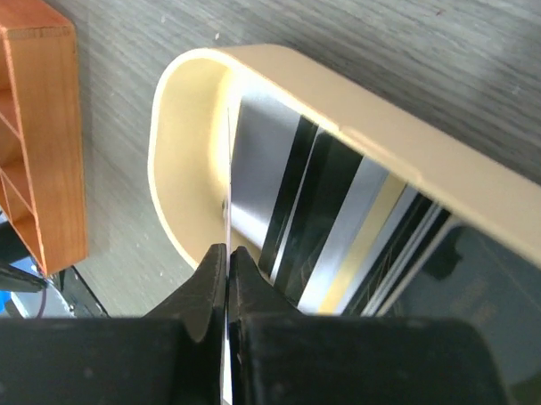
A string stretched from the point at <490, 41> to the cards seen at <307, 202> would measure 7.8 cm.
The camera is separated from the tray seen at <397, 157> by 10.2 cm.
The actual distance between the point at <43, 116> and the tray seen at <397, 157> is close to 28.7 cm.
